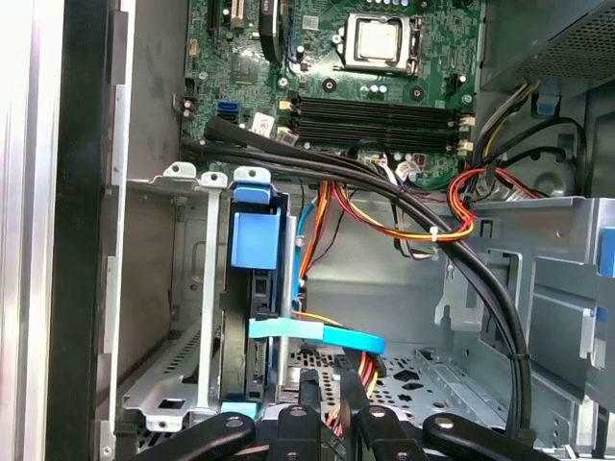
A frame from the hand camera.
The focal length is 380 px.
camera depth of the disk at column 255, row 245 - 18.2 cm.
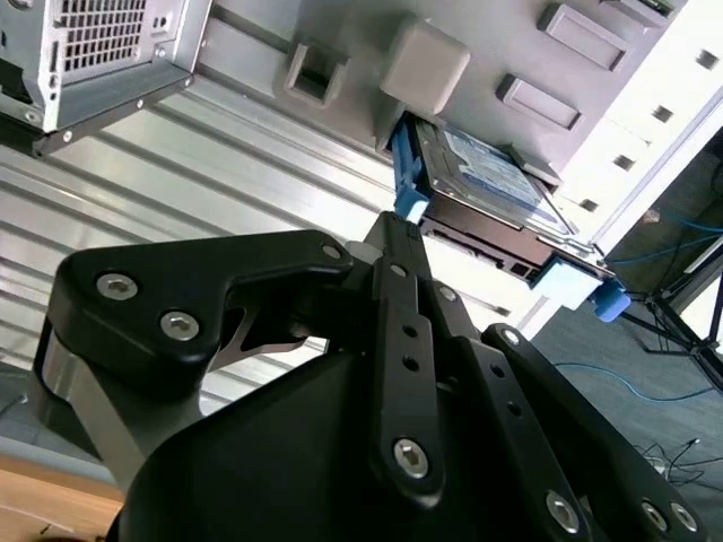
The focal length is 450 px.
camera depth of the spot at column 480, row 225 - 19.7 cm.
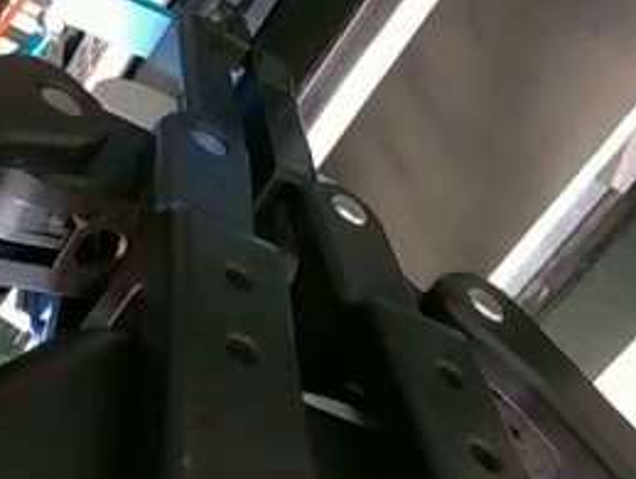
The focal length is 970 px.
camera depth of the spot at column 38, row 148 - 10.0 cm.
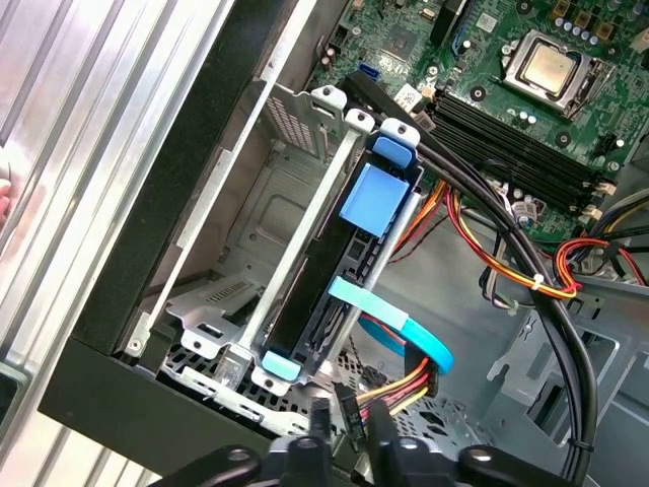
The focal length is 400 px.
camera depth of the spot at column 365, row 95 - 25.0 cm.
